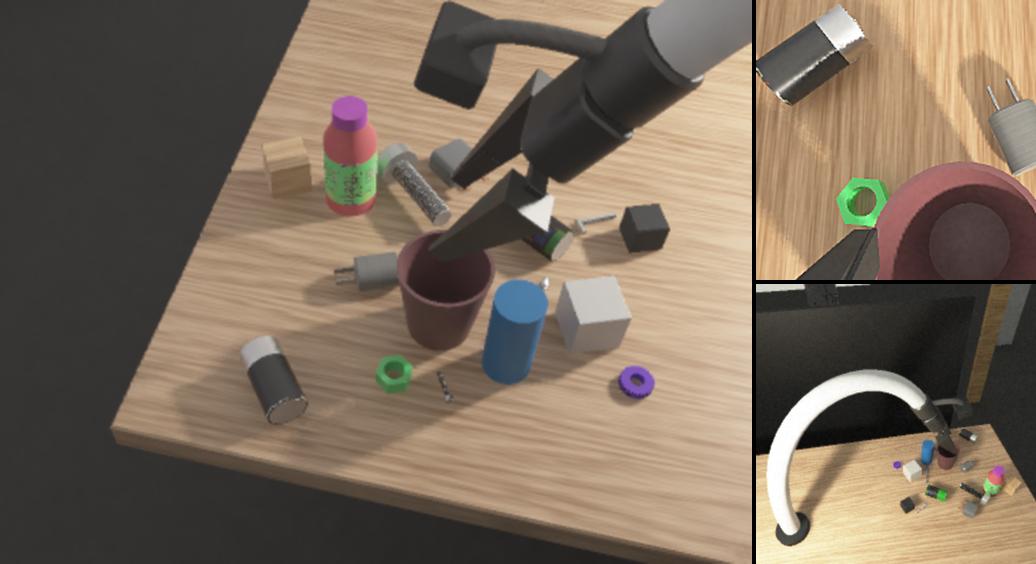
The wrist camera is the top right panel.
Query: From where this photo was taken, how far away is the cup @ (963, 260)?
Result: 0.236 m
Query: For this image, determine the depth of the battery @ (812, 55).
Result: 0.251 m
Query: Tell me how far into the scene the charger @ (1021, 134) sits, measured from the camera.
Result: 0.221 m
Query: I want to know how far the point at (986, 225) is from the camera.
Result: 0.237 m
